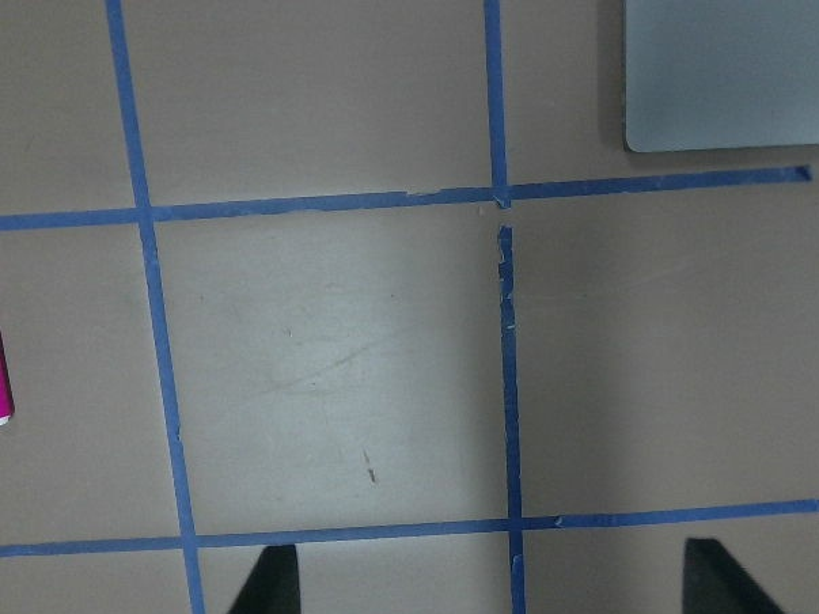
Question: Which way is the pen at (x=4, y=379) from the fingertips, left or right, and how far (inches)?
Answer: 12.6 inches left

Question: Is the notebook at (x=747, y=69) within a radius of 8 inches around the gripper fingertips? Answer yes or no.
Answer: No

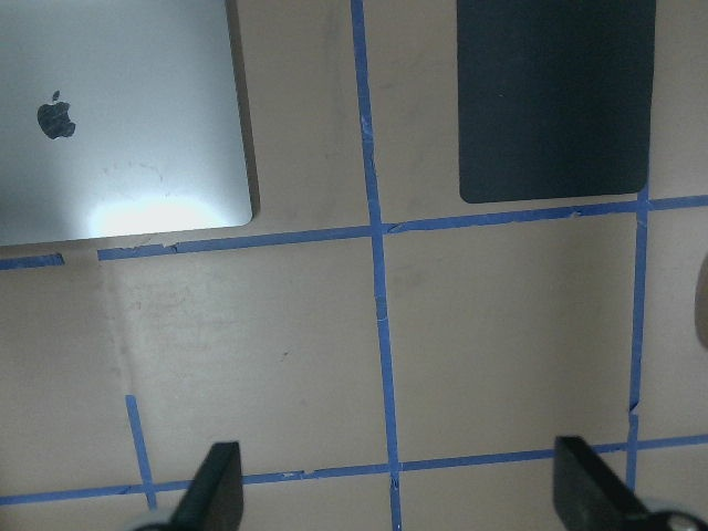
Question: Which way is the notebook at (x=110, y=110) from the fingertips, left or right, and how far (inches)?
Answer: 8.5 inches left

